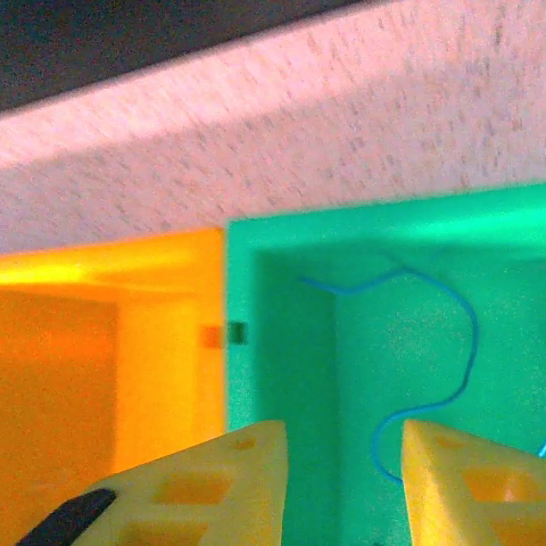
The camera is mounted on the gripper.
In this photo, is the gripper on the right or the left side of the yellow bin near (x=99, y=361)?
right
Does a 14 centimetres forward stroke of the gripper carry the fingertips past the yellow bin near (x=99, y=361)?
yes
